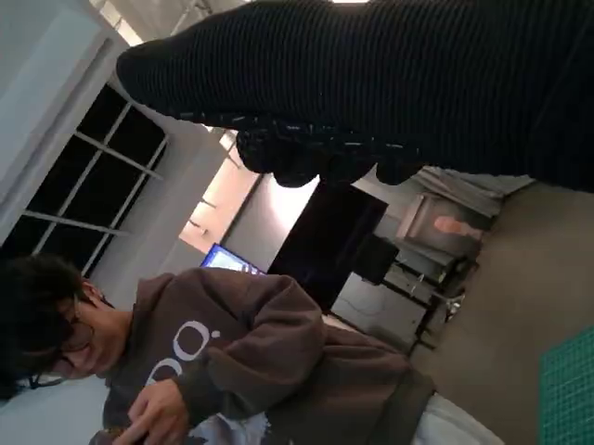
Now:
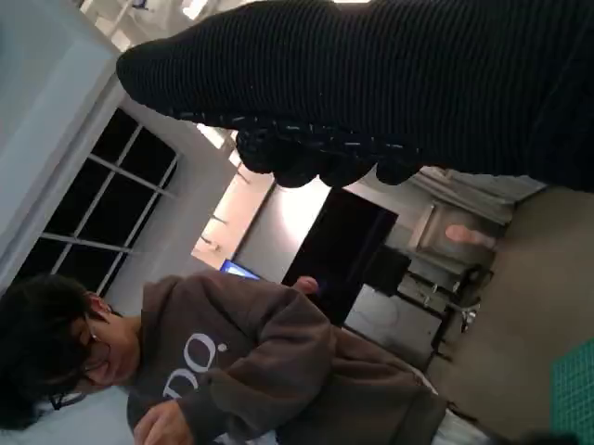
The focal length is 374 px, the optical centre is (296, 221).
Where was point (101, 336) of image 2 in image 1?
[87, 317]
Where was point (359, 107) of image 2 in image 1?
on the gripper
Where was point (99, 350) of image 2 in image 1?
[83, 332]
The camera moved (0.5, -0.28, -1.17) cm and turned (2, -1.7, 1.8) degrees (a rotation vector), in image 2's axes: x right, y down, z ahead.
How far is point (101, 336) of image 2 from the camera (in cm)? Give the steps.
Match in image 1: (87, 317)
Lens distortion: small
Without the rotation = (87, 317) rotated by (-2, 1.7, -1.8) degrees = (103, 336)
Parallax in x = 103 - 101 = 2 px, too small to triangulate
Depth by eye: about 62.3 cm
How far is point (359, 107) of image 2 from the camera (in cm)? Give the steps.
Match in image 1: it moves with the camera, so can't triangulate
Depth by eye: about 7.0 cm
